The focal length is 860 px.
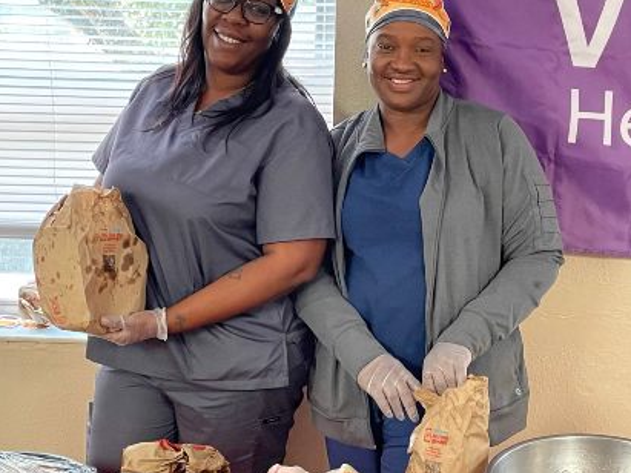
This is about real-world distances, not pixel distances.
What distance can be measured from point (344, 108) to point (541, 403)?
0.96 meters

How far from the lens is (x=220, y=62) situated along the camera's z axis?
182cm

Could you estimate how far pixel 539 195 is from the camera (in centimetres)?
182

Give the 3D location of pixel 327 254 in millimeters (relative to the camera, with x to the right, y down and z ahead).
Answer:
(28, 39, 1895)

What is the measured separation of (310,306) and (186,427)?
0.38 meters

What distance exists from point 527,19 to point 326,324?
0.93 m

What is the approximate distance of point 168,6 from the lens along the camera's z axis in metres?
2.28

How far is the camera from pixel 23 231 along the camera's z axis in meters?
2.42

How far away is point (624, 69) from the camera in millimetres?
2106

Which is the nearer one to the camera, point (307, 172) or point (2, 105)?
point (307, 172)

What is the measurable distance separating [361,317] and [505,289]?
31 cm

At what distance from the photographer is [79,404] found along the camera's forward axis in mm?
2437

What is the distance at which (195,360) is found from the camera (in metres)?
1.85

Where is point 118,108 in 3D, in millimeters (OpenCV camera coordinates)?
(-528, -345, 2351)

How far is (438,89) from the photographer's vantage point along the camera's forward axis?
1843mm

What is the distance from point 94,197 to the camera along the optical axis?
1693 mm

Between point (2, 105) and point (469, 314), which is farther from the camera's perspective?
point (2, 105)

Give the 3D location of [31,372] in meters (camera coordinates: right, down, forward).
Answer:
(-0.79, 0.38, 2.43)

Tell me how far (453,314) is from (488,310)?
8 centimetres

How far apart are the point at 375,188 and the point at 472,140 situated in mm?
231
